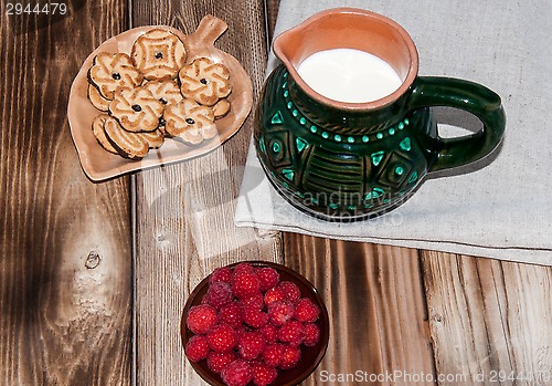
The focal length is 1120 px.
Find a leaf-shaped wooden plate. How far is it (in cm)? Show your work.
Pixel: (171, 147)
Edge pixels: (76, 145), (237, 63)
Apparent size = √((237 - 76)² + (145 - 63)²) = 181 px
Real size ≈ 14.3 cm
Depth = focal length · real size / apparent size = 1120 · 14.3 / 181 = 88.5 cm
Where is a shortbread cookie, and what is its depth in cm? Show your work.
Pixel: (158, 54)
Edge pixels: (133, 48), (184, 60)
Apparent size = √((184 - 133)² + (60 - 48)²) = 52 px
Real size ≈ 4.3 cm
Depth = focal length · real size / apparent size = 1120 · 4.3 / 52 = 92.6 cm
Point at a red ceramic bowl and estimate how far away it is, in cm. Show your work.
Pixel: (306, 352)
Edge pixels: (180, 325), (328, 333)
Apparent size = √((328 - 180)² + (333 - 325)²) = 148 px
Real size ≈ 10.5 cm
Depth = focal length · real size / apparent size = 1120 · 10.5 / 148 = 79.5 cm
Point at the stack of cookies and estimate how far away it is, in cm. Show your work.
Pixel: (156, 95)
Edge pixels: (94, 105), (230, 84)
Apparent size = √((230 - 94)² + (105 - 84)²) = 138 px
Real size ≈ 10.9 cm
Depth = focal length · real size / apparent size = 1120 · 10.9 / 138 = 88.5 cm
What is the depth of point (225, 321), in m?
0.791
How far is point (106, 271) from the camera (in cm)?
85.0
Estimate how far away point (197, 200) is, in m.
0.877
